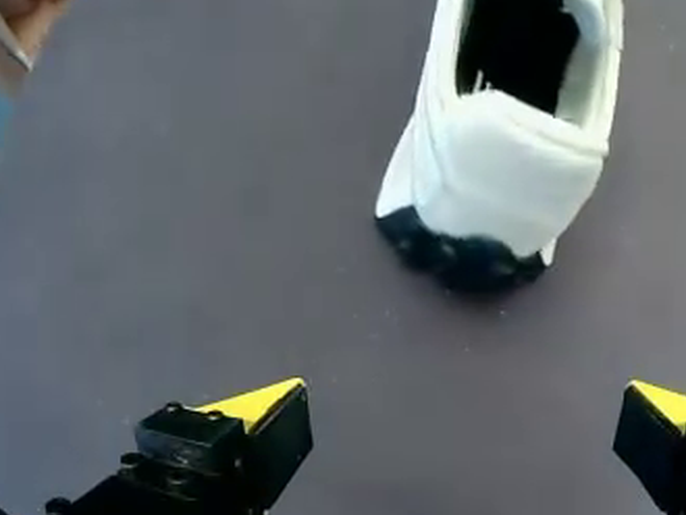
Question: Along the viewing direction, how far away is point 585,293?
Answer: About 0.203 m.

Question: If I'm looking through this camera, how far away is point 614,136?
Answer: It's roughly 0.213 m from the lens.

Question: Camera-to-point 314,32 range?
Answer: Estimated at 0.247 m.

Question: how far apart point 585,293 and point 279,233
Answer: I'd say 0.164 m.

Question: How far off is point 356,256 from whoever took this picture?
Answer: Approximately 0.222 m.

